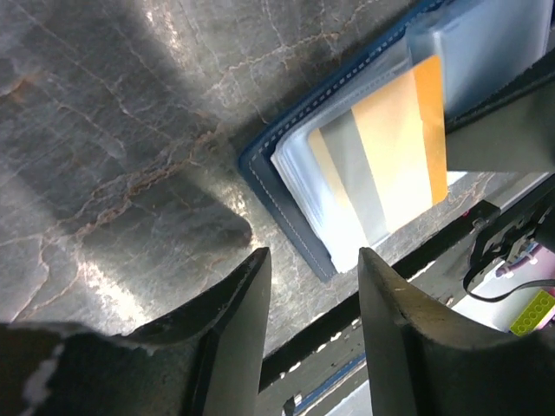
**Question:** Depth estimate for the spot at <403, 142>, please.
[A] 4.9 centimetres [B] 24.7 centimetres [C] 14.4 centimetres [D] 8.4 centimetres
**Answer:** [C] 14.4 centimetres

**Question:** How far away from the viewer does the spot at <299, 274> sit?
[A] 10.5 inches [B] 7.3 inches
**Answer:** [B] 7.3 inches

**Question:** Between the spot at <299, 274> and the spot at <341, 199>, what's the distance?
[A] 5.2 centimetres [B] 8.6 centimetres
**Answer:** [A] 5.2 centimetres

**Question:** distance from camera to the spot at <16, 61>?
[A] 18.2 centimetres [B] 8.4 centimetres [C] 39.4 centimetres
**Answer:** [B] 8.4 centimetres

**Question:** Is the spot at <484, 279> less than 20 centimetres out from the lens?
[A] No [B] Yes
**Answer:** [A] No

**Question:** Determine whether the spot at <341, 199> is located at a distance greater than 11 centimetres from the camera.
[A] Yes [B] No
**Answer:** [A] Yes

